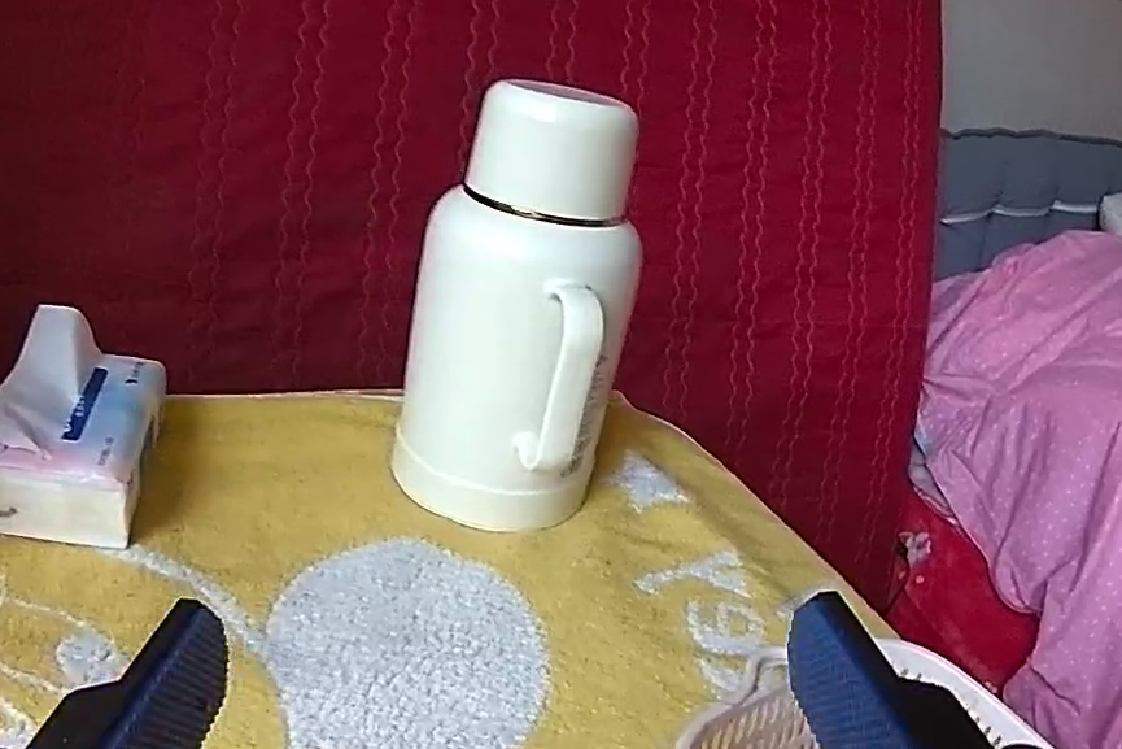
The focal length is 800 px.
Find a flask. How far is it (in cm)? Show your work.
Location: (515, 309)
Edge pixels: (481, 528), (563, 87)
Size in the image = sqrt((563 - 481)**2 + (528 - 87)**2) = 449 px
True size ~ 24.8 cm
Depth = focal length * true size / size in the image = 800 * 24.8 / 449 = 44.2 cm
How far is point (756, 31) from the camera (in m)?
1.00
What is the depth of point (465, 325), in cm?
42.0
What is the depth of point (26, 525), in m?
0.36
